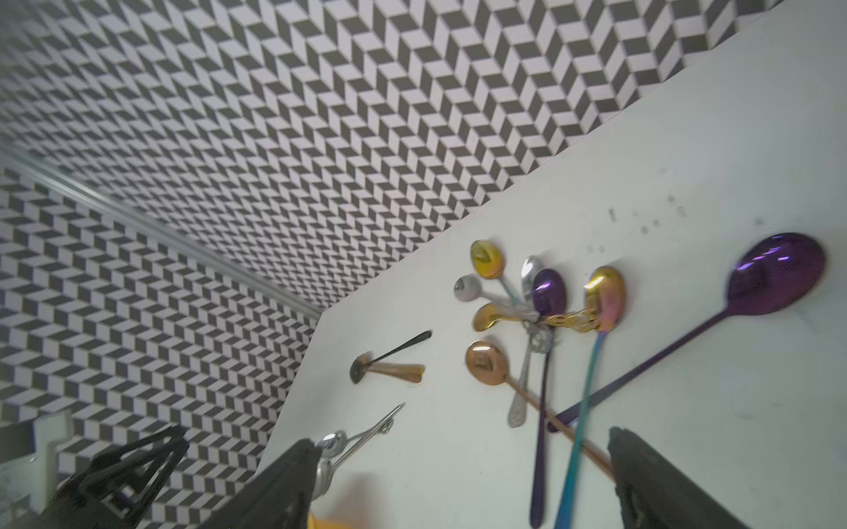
**Question:** Move the jaws to point at the dark purple spoon at (777, 272): how far each way? Use millimeters. No need to be exact. Format: JSON Count right and down as positive.
**Answer:** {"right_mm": 205, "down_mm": -7}

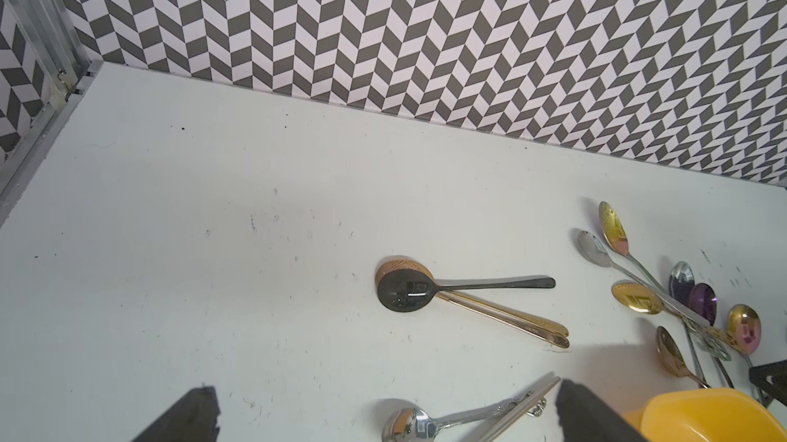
**Question:** Move the jaws to point at the silver spoon at (411, 430): how far each way? Use millimeters. No need to be exact. Format: JSON Positive means right and down.
**Answer:** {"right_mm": 36, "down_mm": 198}

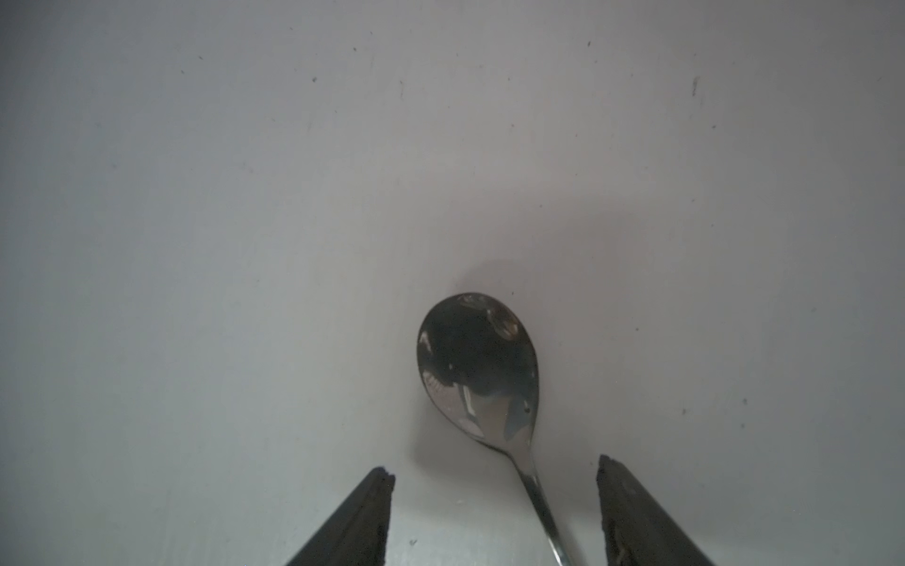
**Question:** Move the jaws to point at the silver spoon at (475, 350): how far each way? Use millimeters. No need to be exact. Format: JSON Positive means right and down.
**Answer:** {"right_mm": -2, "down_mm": -27}

